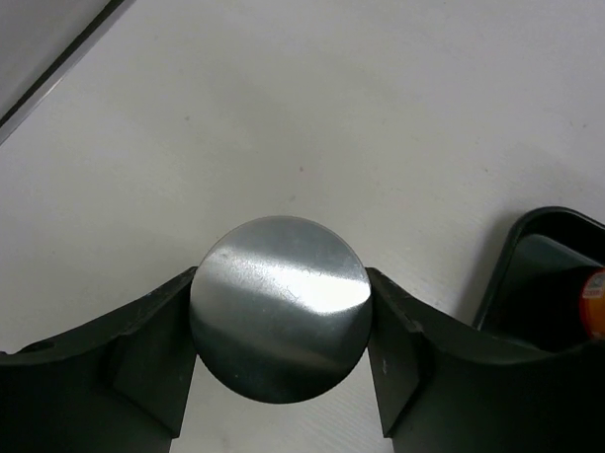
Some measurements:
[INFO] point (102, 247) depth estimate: 27 cm
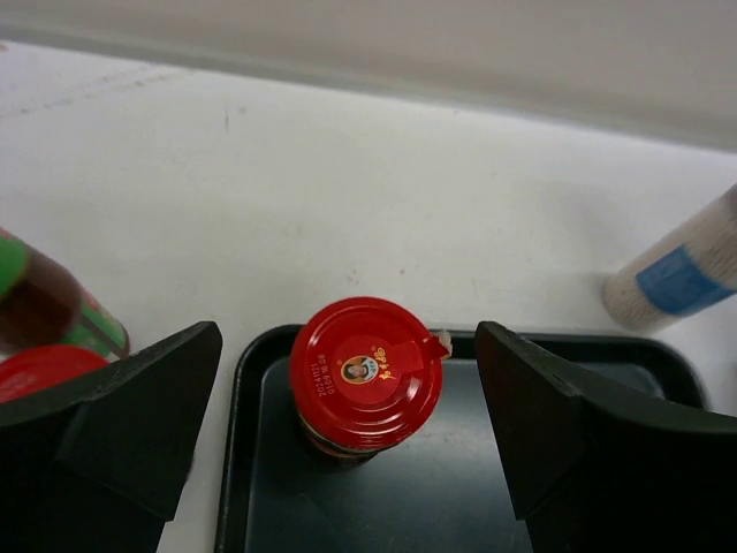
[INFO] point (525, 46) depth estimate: 43 cm
